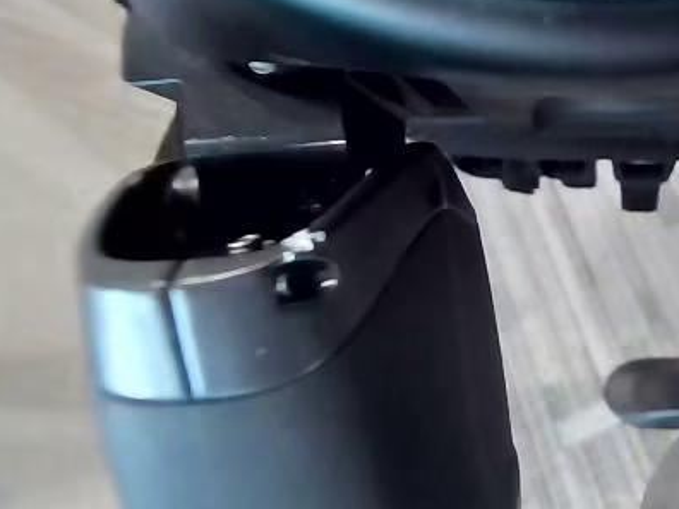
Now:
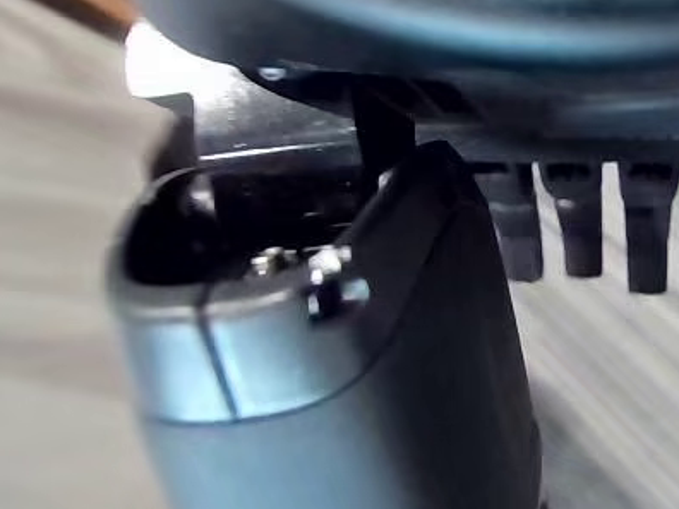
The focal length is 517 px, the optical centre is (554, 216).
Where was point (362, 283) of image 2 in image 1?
moved
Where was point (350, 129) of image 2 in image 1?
moved
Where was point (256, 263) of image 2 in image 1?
on the gripper
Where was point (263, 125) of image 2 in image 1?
moved
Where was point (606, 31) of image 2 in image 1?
moved
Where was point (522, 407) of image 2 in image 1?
on the gripper
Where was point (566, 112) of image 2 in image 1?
on the gripper
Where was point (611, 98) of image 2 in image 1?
on the gripper
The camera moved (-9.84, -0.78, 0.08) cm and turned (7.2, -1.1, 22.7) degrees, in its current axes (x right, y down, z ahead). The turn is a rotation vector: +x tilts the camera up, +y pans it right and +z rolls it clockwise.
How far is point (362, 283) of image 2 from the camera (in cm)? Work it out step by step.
In image 1: it moved, so can't triangulate
Depth ≈ 4.9 cm
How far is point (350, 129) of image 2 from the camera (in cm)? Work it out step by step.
In image 1: it moved, so can't triangulate
Depth ≈ 5.5 cm
